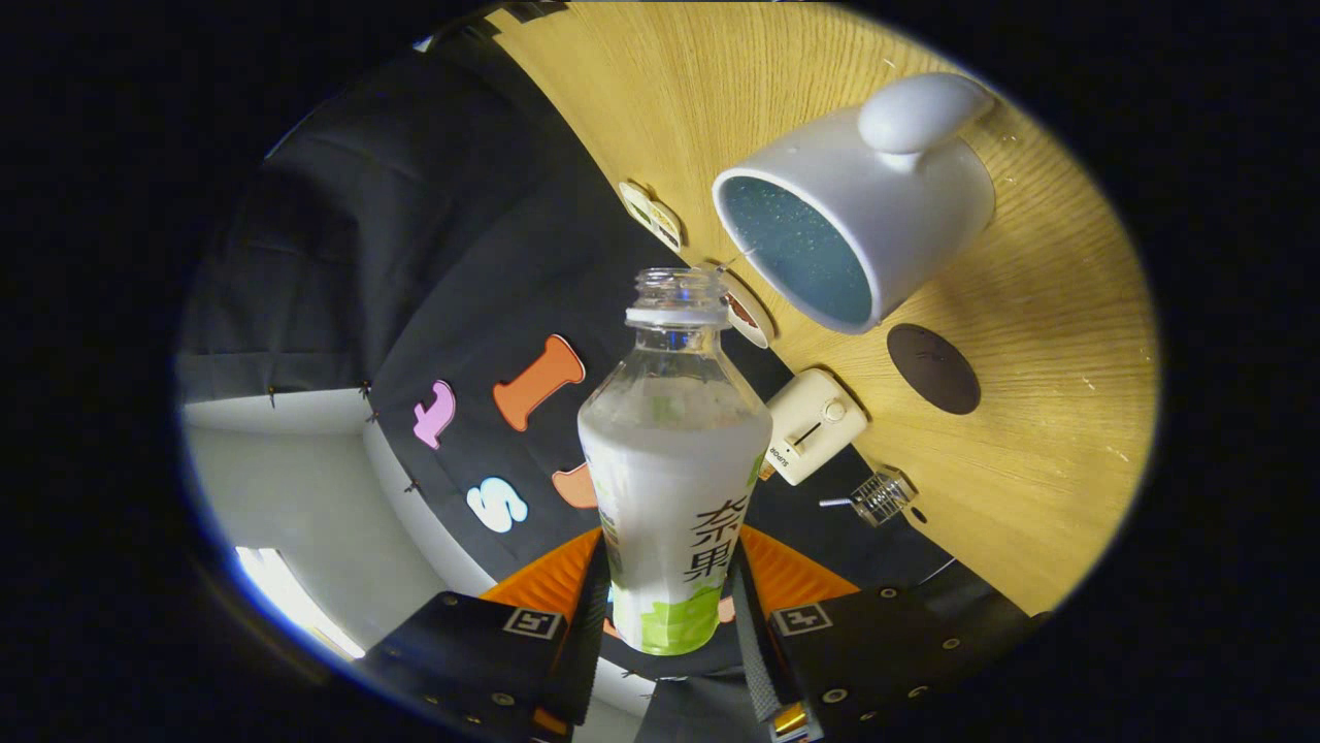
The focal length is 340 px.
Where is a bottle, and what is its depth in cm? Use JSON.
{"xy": [671, 416], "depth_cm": 8.7}
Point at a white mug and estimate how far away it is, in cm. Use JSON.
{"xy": [854, 202], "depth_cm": 6.3}
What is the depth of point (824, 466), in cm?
70.5
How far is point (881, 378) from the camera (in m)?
0.327
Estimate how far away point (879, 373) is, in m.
0.326
